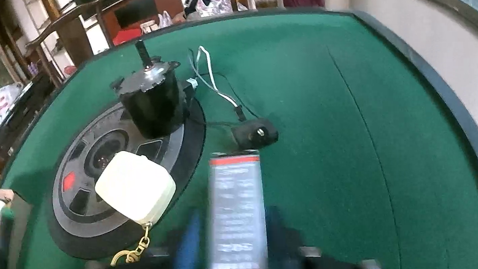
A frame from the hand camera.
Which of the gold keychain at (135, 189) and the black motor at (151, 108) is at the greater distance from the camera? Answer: The black motor.
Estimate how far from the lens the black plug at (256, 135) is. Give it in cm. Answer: 15.3 cm.
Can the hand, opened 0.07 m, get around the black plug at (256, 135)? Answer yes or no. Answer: Yes.
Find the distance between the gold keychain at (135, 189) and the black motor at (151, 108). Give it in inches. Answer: 2.9 in.
